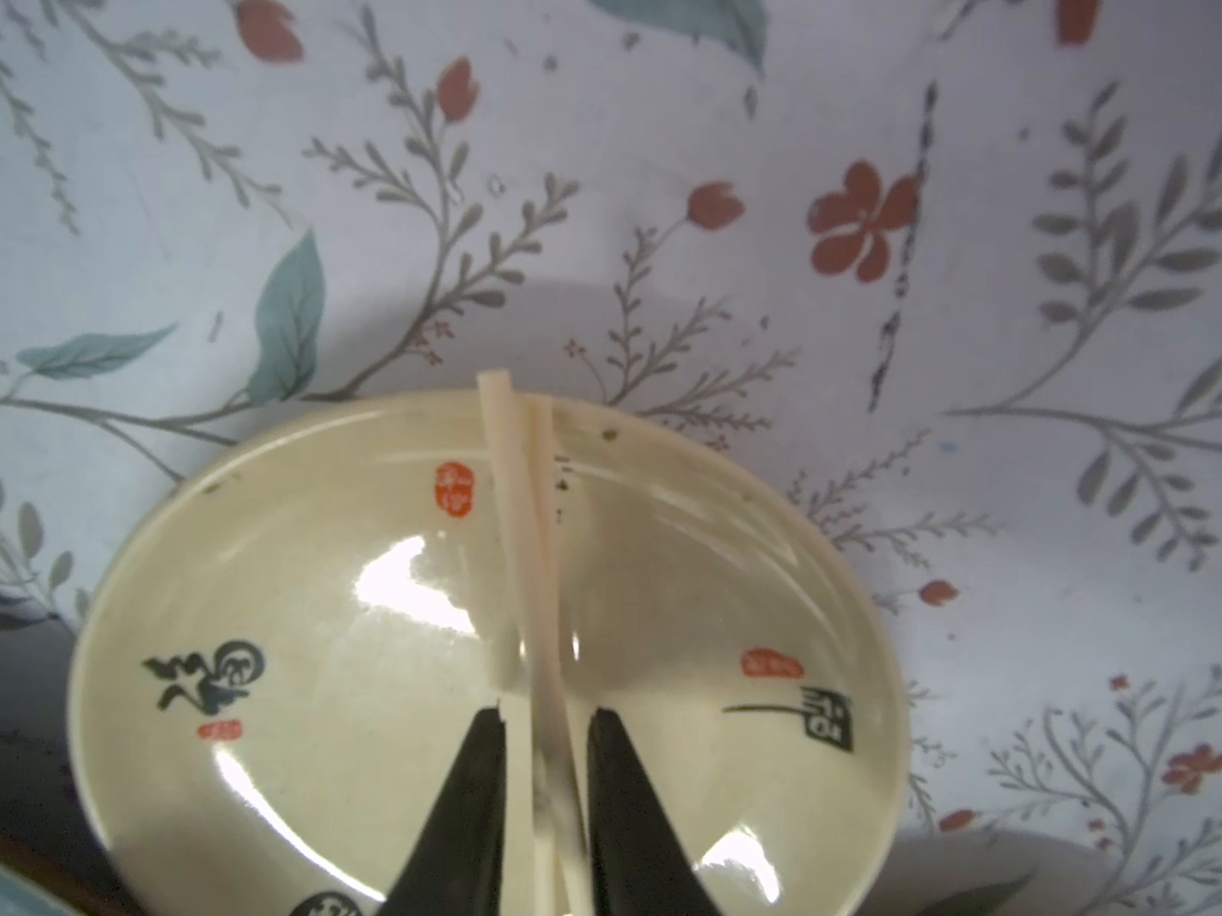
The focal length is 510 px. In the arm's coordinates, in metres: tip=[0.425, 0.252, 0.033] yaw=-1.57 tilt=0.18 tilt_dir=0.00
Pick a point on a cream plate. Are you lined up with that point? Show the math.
Cream plate: at (293, 558)
Going straight down, the gripper lands at: (549, 743)
Offset right in the picture ≈ -0.046 m
Offset up in the picture ≈ 0.032 m
Picture right, in the arm's axes = (cos(yaw), sin(yaw)) = (cos(-1.57), sin(-1.57)) = (0.001, -1.000)
Picture up, in the arm's axes = (-sin(yaw), cos(yaw)) = (1.000, 0.001)
Move = offset right * picture right + offset up * picture up = -0.046 * (0.001, -1.000) + 0.032 * (1.000, 0.001) = (0.032, 0.046) m
New position = tip + move = (0.425, 0.252) + (0.032, 0.046) = (0.457, 0.298) m
Distance to move = sqrt(0.032^2 + 0.046^2) = 0.056 m
Lined up (within 0.02 m)? 0.056 >= 0.02, so no
